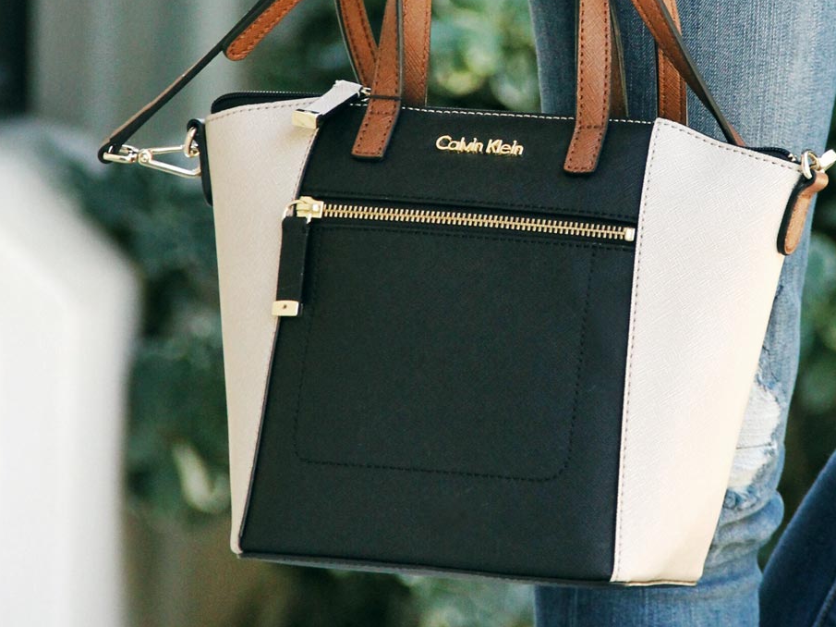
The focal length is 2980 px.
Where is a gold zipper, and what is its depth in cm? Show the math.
Pixel: (463, 219)
Edge pixels: (292, 206), (634, 231)
Span in the image = sqrt((634 - 292)^2 + (231 - 206)^2) = 343 px
Actual span: about 14.6 cm
Depth = focal length * actual span / span in the image = 2980 * 14.6 / 343 = 126.8 cm
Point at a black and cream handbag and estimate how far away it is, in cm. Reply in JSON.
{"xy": [488, 281], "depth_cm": 127.1}
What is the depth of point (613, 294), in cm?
126.0
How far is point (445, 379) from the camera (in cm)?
126.5
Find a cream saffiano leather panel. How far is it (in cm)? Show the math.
Pixel: (694, 342)
Edge pixels: (656, 579), (723, 146)
Span in the image = sqrt((723 - 656)^2 + (579 - 146)^2) = 438 px
Actual span: about 18.6 cm
Depth = focal length * actual span / span in the image = 2980 * 18.6 / 438 = 126.5 cm
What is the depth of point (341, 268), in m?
1.289
